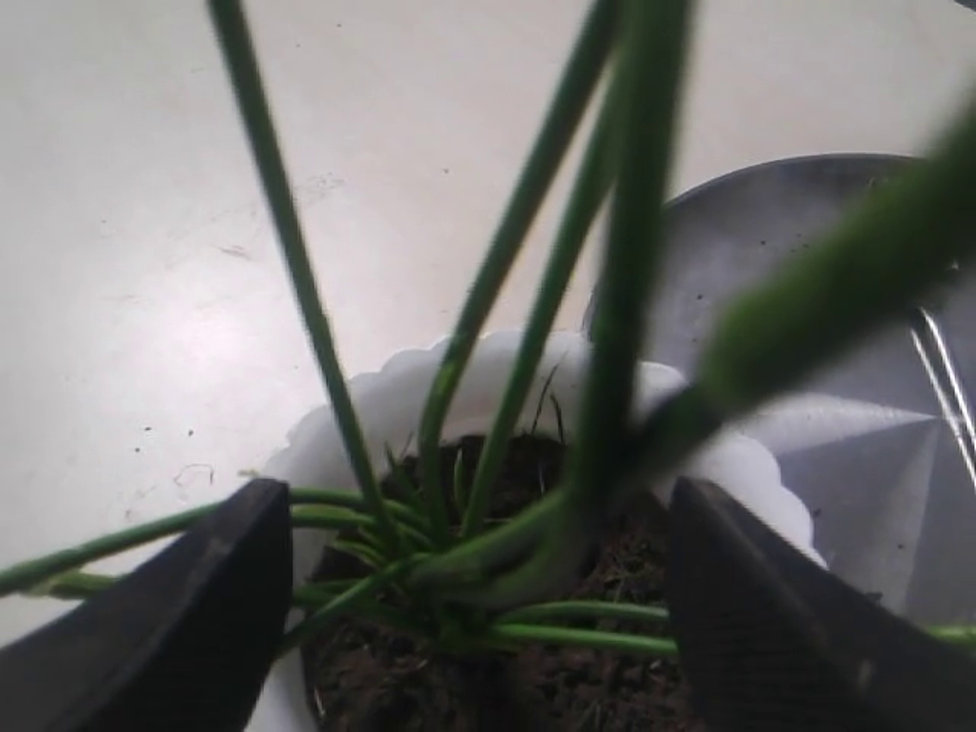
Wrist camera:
What's the remaining forward stroke to the crumbly soil at <610, 656>?
0.030m
Left or right of the claw is the crumbly soil at <610, 656>?
right
How far is the crumbly soil at <610, 656> displaced vertically from the end effector's aim, in the end effector frame?
0.054m down
